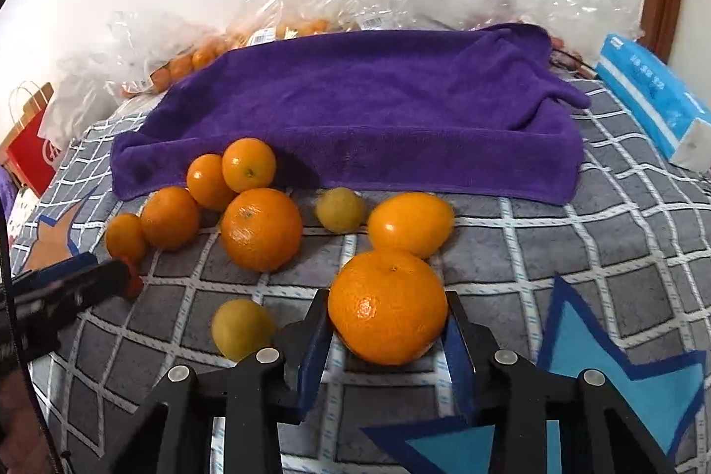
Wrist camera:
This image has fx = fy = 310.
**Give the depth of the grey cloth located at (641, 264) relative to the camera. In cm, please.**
It's roughly 12.0 cm from the lens.

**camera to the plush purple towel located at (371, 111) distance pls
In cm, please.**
It's roughly 22.5 cm from the lens.

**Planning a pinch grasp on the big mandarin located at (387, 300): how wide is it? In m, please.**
About 0.038 m across.

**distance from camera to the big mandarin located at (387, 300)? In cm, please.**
9.2 cm from the camera.

